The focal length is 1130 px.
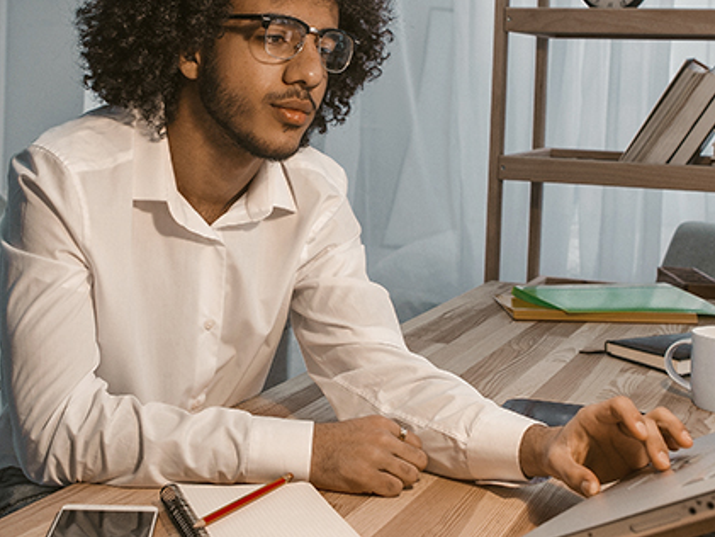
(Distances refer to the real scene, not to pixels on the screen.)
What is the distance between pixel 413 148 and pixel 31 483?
464 centimetres

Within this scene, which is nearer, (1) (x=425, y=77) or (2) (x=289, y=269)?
(2) (x=289, y=269)

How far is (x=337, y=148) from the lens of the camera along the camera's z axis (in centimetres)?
615

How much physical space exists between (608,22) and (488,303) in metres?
0.75

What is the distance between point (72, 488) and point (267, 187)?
52cm

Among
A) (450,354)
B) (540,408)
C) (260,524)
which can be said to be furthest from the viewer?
(450,354)

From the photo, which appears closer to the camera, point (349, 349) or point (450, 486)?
point (450, 486)

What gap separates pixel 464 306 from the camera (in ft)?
7.14

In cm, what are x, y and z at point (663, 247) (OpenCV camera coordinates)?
(148, -10, 540)

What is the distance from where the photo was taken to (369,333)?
1.48 metres

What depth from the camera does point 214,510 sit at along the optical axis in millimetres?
1028

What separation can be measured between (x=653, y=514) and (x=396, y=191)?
5.27m

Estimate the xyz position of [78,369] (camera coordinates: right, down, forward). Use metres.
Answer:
(-0.30, 0.11, 1.25)

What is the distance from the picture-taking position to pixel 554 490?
1.15 meters

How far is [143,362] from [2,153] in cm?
570

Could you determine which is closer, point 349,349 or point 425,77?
point 349,349

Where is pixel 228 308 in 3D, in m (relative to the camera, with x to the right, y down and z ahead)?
(-0.17, 0.05, 1.54)

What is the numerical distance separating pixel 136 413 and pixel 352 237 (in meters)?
0.55

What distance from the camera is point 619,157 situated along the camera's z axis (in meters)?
2.65

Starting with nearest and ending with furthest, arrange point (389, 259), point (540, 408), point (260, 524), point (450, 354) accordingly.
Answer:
point (260, 524), point (540, 408), point (450, 354), point (389, 259)

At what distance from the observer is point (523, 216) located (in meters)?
5.60

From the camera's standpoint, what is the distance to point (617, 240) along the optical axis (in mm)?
5375

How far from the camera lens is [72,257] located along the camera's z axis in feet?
4.37
